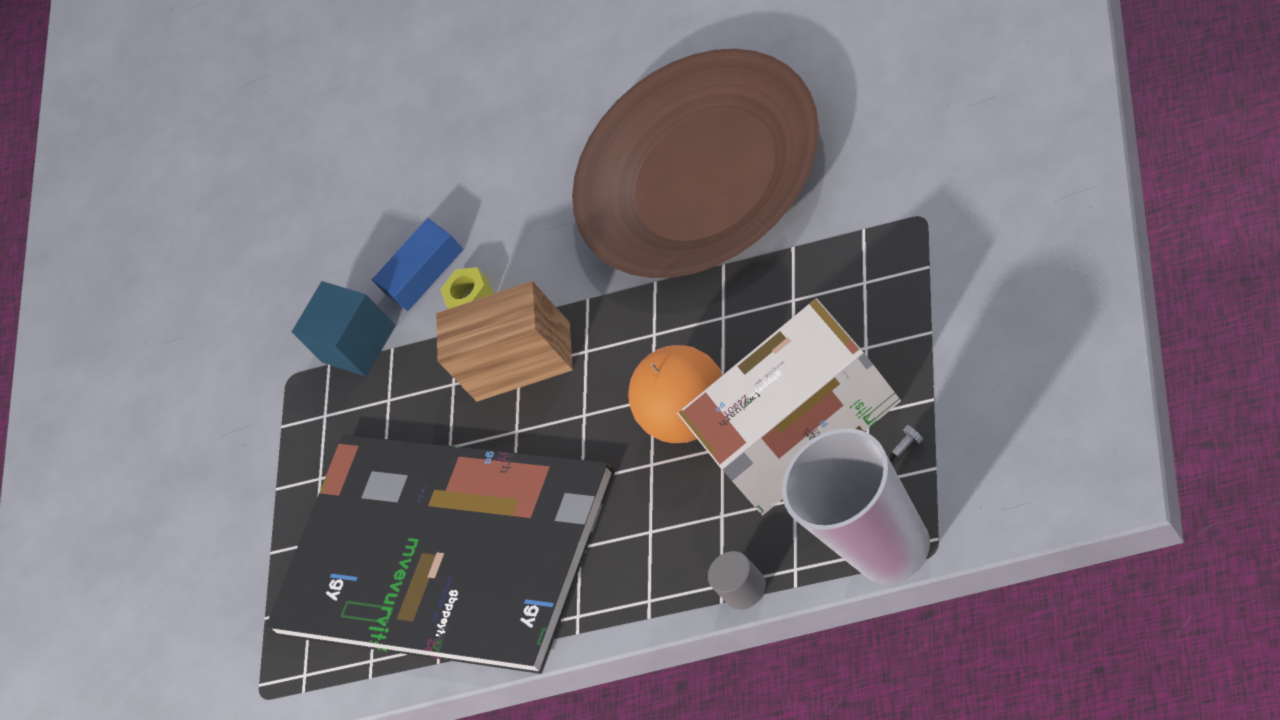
Question: Please tell me the depth of the box at column 786, row 402 as seen from the camera. In m, please. Number only.
Answer: 2.28

Question: Using depth, how far is the spot at pixel column 352, row 546 from the book at column 442, row 551 (m)? Number only.
Answer: 0.08

Question: If I'm looking through this camera, how far away is the nut at column 463, row 284 (m)? Number only.
Answer: 2.55

Question: Tell me the distance from the camera to the plate at column 695, row 163. In m, please. Number only.
Answer: 2.51

Question: Depth of the book at column 442, row 551 from the viewer (m)? Number only.
Answer: 2.42

Question: Find the depth of the spot at pixel column 1133, row 537. In m, please. Number only.
Answer: 2.20

Question: How far is the plate at column 695, row 163 away from the nut at column 463, row 284 (m)? Number only.
Answer: 0.19

